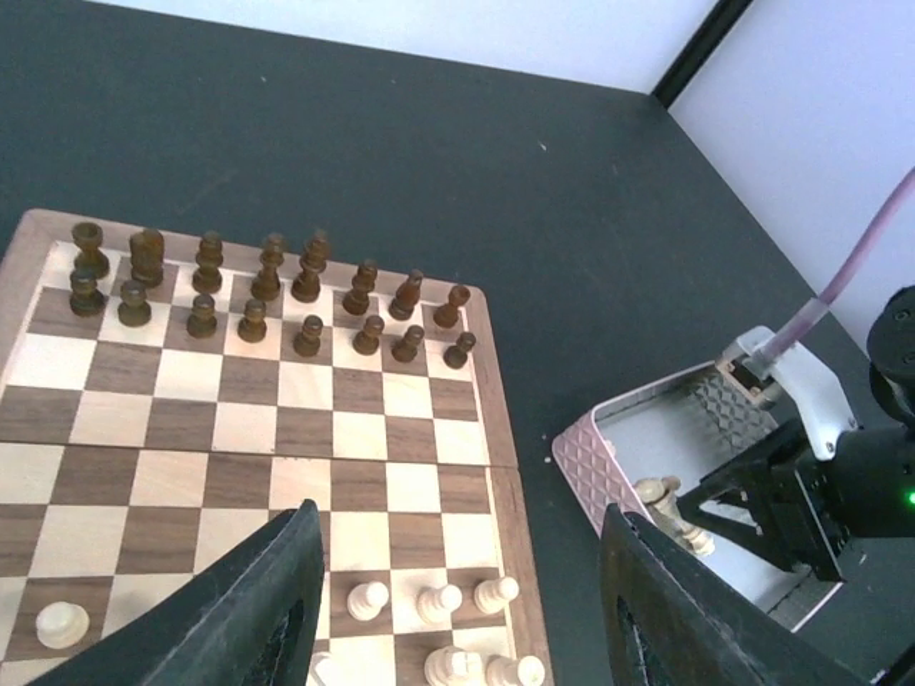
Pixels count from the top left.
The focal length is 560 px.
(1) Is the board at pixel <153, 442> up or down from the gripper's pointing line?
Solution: Down.
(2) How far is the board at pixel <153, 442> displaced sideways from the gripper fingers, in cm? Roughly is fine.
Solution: 15 cm left.
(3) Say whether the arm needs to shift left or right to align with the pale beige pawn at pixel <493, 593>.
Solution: Right.
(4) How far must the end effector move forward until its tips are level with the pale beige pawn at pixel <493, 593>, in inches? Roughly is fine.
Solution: About 5 in.
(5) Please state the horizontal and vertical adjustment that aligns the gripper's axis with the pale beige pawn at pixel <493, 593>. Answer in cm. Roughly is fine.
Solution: 1 cm right, 16 cm down.
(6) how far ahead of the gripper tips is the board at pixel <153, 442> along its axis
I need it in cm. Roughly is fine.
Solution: About 15 cm.
